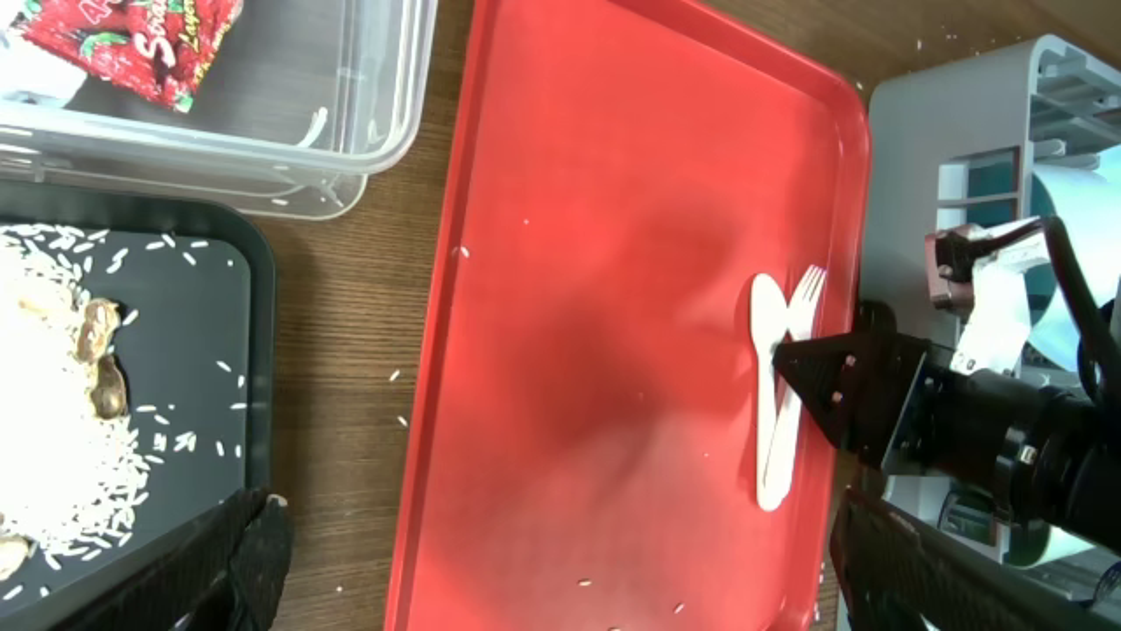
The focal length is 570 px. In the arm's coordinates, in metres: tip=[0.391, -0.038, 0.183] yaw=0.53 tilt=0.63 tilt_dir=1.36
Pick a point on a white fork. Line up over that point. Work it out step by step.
White fork: pixel (808, 295)
Where the gripper would land: (378, 384)
Offset right in the picture: about 0.284 m
Offset up in the picture: about 0.050 m
Picture right, in the arm's axes = (cos(yaw), sin(yaw)) = (cos(0.53), sin(0.53)) = (0.863, 0.506)
Picture up, in the arm's axes = (-sin(yaw), cos(yaw)) = (-0.506, 0.863)
Move = offset right * picture right + offset up * picture up = 0.284 * (0.863, 0.506) + 0.050 * (-0.506, 0.863) = (0.220, 0.187) m
Target = tip + move = (0.391, -0.038) + (0.220, 0.187) = (0.611, 0.149) m
Length of the move = sqrt(0.220^2 + 0.187^2) = 0.289 m
Lined up before moving (within 0.02 m)? 0.289 >= 0.02, so no
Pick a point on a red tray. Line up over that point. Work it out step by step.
Red tray: pixel (659, 176)
Where the gripper would land: (378, 384)
Offset right in the picture: about 0.159 m
Offset up in the picture: about 0.118 m
Picture right, in the arm's axes = (cos(yaw), sin(yaw)) = (cos(0.53), sin(0.53)) = (0.863, 0.506)
Picture up, in the arm's axes = (-sin(yaw), cos(yaw)) = (-0.506, 0.863)
Move = offset right * picture right + offset up * picture up = 0.159 * (0.863, 0.506) + 0.118 * (-0.506, 0.863) = (0.078, 0.182) m
Target = tip + move = (0.391, -0.038) + (0.078, 0.182) = (0.469, 0.144) m
Length of the move = sqrt(0.078^2 + 0.182^2) = 0.198 m
Lined up before moving (within 0.02 m)? 0.198 >= 0.02, so no
